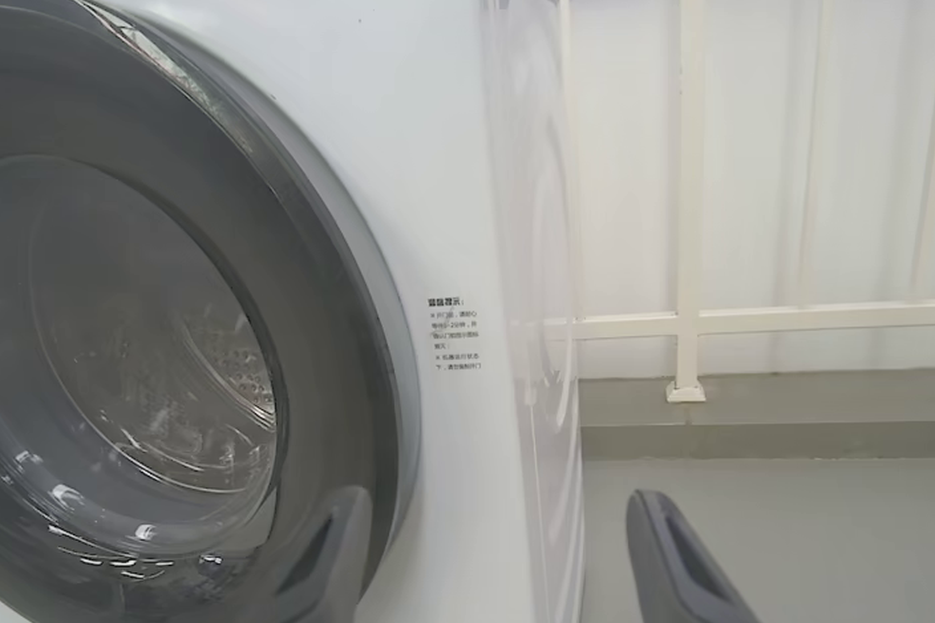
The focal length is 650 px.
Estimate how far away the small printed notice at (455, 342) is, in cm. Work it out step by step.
Real size ≈ 4.4 cm
Opposite edges: (451, 296), (458, 370)
Size in pixels = sqrt((458 - 451)^2 + (370 - 296)^2) = 74 px
Distance = focal length * real size / size in pixels = 650 * 4.4 / 74 = 38.6 cm
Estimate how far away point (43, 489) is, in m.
0.507
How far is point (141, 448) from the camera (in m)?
0.520
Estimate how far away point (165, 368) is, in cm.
48.1
